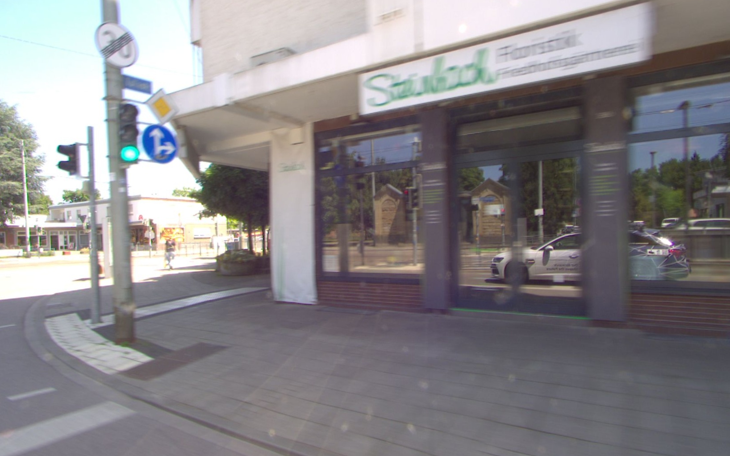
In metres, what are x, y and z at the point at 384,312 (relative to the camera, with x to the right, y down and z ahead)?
(0.31, 1.34, 7.22)

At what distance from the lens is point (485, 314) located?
6.50 meters

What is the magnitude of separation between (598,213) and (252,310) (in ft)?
19.2

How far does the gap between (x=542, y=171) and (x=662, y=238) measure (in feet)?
19.8

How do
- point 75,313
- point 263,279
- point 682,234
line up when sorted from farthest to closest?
point 263,279 → point 75,313 → point 682,234

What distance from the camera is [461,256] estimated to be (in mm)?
6804

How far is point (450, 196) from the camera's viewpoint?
685cm

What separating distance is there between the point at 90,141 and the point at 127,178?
237 cm

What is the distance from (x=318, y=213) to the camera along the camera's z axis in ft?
26.7

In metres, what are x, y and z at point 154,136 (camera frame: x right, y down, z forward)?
(-3.17, -1.33, 6.52)

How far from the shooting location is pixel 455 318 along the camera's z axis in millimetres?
6582

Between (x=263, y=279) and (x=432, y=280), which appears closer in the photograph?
(x=432, y=280)

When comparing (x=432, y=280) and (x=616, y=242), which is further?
(x=432, y=280)

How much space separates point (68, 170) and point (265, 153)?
12.4 ft

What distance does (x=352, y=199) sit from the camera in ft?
26.8

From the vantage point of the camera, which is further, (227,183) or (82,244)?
(82,244)

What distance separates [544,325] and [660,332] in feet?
4.30

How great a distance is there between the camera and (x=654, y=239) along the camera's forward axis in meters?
5.99

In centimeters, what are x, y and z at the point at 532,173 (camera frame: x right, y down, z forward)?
(441, -137, 1181)

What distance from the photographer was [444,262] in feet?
22.1

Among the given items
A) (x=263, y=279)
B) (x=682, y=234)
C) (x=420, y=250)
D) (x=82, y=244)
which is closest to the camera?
(x=682, y=234)

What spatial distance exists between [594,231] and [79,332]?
26.2 feet

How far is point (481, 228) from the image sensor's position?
1397 centimetres
